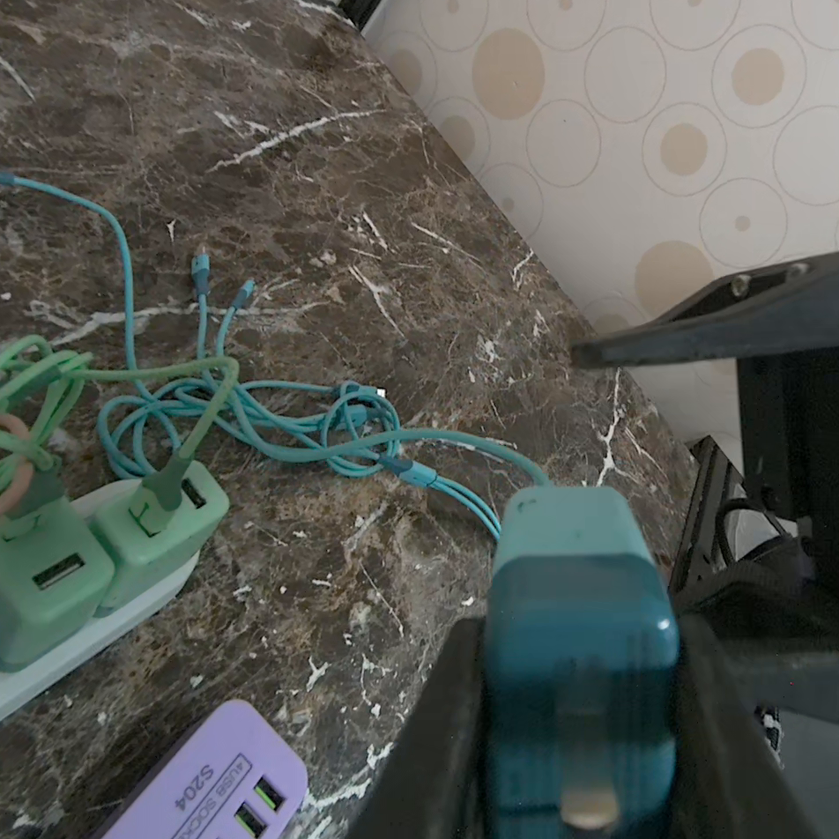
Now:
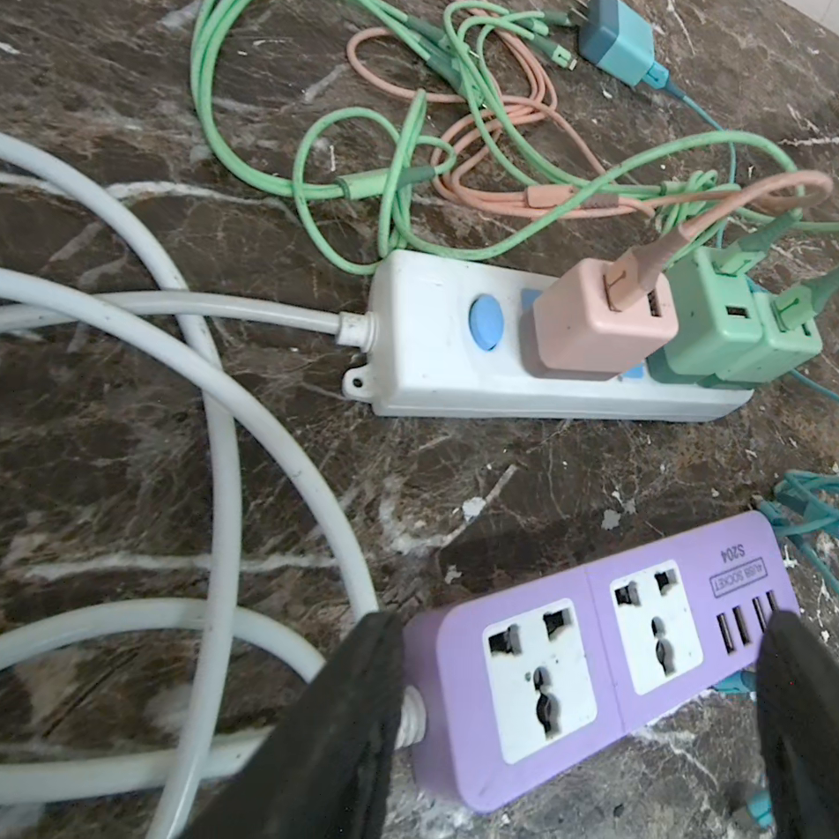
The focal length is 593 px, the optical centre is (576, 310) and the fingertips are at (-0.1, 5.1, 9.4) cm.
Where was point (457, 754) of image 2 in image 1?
out of view
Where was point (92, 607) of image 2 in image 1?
out of view
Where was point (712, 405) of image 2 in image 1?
[141, 612]
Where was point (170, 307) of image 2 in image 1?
out of view
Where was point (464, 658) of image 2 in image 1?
out of view
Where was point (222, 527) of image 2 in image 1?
out of view
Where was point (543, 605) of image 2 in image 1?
out of view
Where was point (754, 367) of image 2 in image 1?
[145, 579]
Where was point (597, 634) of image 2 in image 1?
out of view
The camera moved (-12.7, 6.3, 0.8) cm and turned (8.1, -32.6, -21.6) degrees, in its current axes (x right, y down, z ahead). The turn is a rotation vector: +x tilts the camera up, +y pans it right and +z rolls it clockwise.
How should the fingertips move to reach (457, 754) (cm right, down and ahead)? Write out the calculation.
Same point in image 1: out of view, so can't triangulate
Depth by eye ≈ 15.8 cm
Right of the camera ≈ -3.2 cm
Down from the camera ≈ 11.1 cm
Offset = (right, down, depth) − fingertips = (-3.2, 11.1, 15.8) − (-0.1, 5.1, 9.4) = (-3.1, 6.0, 6.4) cm
Between the fingers? no
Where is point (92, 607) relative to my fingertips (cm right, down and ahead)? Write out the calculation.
Same point in image 1: out of view, so can't triangulate
Depth by eye ≈ 14.8 cm
Right of the camera ≈ -12.1 cm
Down from the camera ≈ 6.9 cm
Offset = (right, down, depth) − fingertips = (-12.1, 6.9, 14.8) − (-0.1, 5.1, 9.4) = (-12.0, 1.8, 5.4) cm
Between the fingers? no
